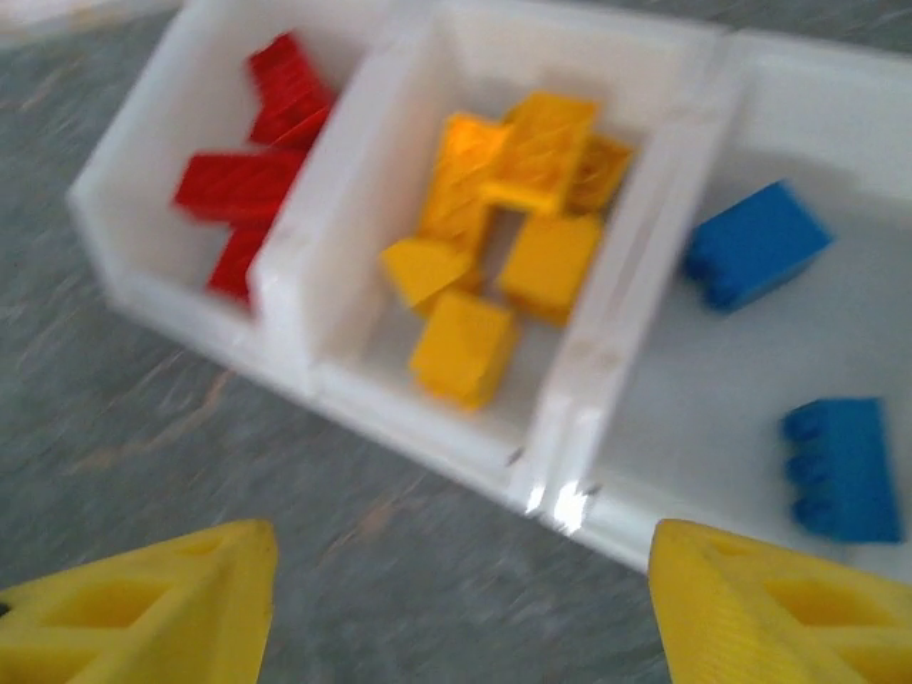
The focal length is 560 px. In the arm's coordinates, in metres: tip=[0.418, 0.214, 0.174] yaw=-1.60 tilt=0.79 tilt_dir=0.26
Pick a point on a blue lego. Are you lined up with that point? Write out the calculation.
Blue lego: at (837, 469)
Going straight down, the gripper lands at: (553, 525)
Offset right in the picture ≈ 0.096 m
Offset up in the picture ≈ 0.019 m
Picture right, in the arm's axes = (cos(yaw), sin(yaw)) = (cos(-1.60), sin(-1.60)) = (-0.029, -1.000)
Picture up, in the arm's axes = (-sin(yaw), cos(yaw)) = (1.000, -0.029)
Move = offset right × picture right + offset up × picture up = 0.096 × (-0.029, -1.000) + 0.019 × (1.000, -0.029) = (0.016, -0.097) m
Goal = tip + move = (0.418, 0.214) + (0.016, -0.097) = (0.434, 0.117) m
Distance to move = √(0.016² + (-0.097)²) = 0.098 m
Lined up (within 0.02 m)? 0.098 ≥ 0.02, so no
